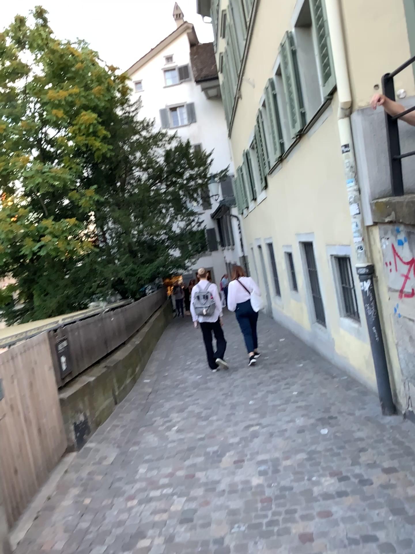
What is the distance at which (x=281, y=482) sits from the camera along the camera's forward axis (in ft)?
10.6

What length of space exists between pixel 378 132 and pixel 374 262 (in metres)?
1.10

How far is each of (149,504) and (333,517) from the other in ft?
4.31

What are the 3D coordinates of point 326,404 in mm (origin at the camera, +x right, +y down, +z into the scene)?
(1224, 1365, 4699)

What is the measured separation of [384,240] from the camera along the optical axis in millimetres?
3941

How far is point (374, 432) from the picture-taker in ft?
12.4

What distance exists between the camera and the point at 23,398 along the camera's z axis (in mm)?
3684

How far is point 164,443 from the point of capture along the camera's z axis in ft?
14.5

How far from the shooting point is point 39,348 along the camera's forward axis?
13.7ft

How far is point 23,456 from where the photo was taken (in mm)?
3537

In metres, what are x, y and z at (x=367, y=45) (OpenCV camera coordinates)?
(1.33, -1.86, 3.79)

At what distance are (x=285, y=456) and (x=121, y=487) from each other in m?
1.33

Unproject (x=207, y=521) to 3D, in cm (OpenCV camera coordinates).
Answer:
(1, 158, 291)

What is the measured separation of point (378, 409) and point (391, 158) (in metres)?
2.25

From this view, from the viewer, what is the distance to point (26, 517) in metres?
3.37

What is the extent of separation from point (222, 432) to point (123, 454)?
3.15 feet

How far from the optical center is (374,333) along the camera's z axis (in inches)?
165
